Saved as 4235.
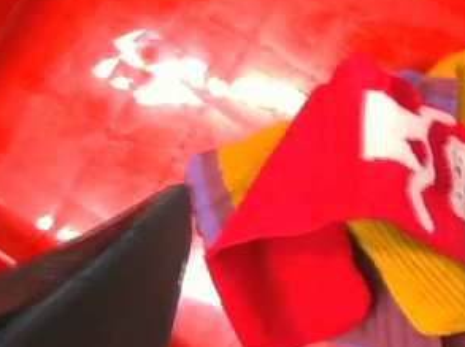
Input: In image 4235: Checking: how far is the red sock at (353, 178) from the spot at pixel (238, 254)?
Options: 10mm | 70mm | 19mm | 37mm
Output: 70mm
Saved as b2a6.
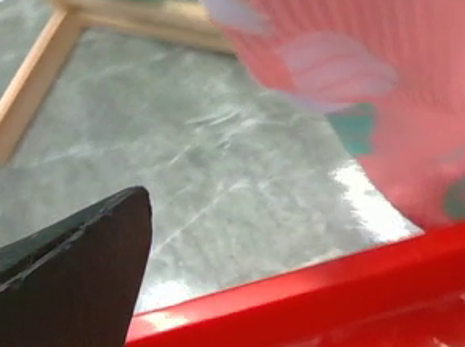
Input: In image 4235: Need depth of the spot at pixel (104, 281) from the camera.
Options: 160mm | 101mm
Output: 101mm
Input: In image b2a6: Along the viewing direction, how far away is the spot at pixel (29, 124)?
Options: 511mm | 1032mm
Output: 511mm
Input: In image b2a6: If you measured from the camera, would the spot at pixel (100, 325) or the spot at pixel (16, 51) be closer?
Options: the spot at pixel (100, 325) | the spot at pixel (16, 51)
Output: the spot at pixel (100, 325)
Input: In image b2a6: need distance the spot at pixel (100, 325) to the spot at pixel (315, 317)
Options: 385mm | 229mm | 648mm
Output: 229mm
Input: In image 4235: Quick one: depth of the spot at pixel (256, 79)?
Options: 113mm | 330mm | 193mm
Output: 330mm
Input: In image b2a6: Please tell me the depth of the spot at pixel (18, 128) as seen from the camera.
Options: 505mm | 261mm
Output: 505mm
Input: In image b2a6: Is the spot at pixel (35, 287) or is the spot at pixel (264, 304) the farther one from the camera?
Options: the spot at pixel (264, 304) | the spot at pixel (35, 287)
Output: the spot at pixel (264, 304)
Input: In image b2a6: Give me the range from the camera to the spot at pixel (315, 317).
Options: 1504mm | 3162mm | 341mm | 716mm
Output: 341mm
